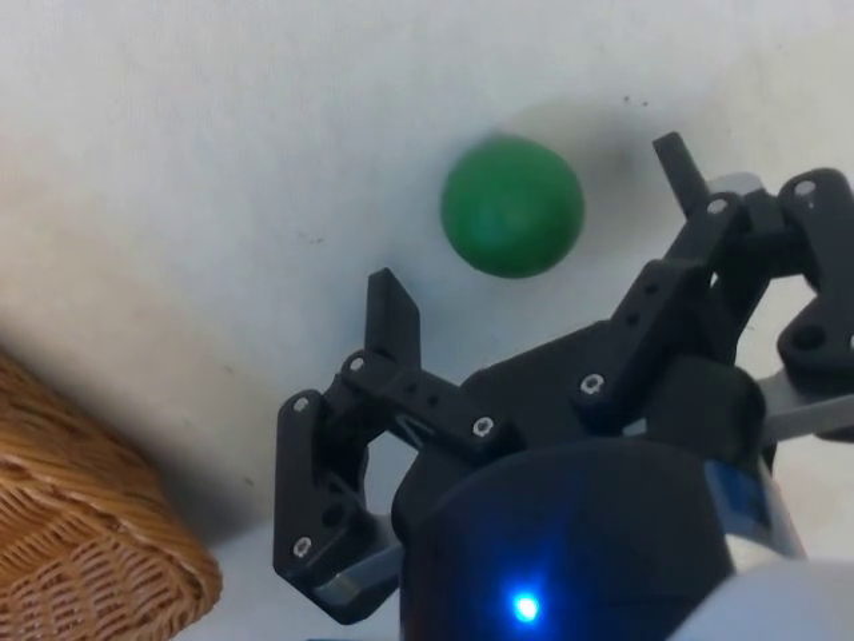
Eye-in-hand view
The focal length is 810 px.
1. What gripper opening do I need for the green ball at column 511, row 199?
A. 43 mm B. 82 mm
A
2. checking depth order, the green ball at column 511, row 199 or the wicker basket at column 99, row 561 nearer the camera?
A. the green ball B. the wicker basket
A
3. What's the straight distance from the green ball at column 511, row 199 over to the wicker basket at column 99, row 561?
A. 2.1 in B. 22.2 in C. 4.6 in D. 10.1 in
D
